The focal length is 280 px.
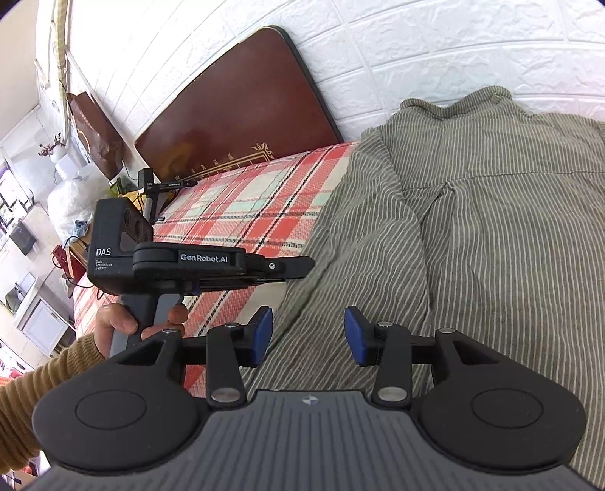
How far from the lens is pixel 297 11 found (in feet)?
1.066

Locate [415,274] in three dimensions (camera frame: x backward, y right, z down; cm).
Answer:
(-19.1, 7.6, 2.2)

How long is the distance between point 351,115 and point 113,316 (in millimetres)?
439

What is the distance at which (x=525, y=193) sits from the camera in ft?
0.594

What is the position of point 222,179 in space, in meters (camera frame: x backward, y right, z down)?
(-0.673, -0.213, -0.158)

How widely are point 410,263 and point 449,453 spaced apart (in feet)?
0.560

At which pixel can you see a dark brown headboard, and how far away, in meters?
(234,116), 0.552 meters

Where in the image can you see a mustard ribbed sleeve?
[33,389]

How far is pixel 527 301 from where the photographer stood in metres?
0.132

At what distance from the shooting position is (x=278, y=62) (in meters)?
0.398

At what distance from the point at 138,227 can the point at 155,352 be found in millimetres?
200

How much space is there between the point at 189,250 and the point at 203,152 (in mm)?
628

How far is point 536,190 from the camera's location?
17.5 cm

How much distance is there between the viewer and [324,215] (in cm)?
30.7

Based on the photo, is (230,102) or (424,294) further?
(230,102)

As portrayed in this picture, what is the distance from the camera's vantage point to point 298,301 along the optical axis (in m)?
0.238

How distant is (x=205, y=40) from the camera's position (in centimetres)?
43.4

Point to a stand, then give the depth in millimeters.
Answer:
(151, 189), 753 millimeters

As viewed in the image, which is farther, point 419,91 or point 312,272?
point 419,91

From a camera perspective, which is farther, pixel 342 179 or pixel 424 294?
pixel 342 179
